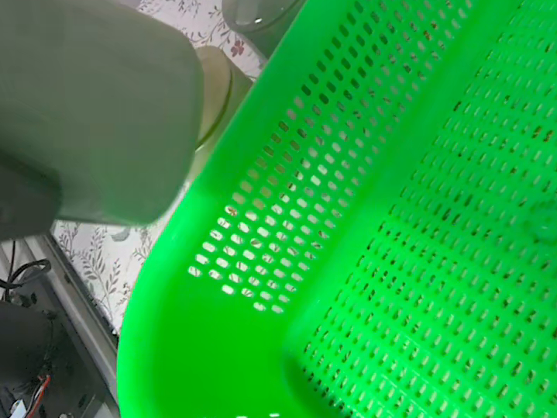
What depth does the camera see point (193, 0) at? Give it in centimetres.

57.6 cm.

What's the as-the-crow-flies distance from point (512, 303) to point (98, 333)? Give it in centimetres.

34.2 cm.

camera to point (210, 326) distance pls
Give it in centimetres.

28.6 cm.

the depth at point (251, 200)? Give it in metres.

0.286 m.

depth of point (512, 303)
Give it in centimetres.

25.0 cm.

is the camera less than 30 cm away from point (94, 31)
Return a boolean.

True

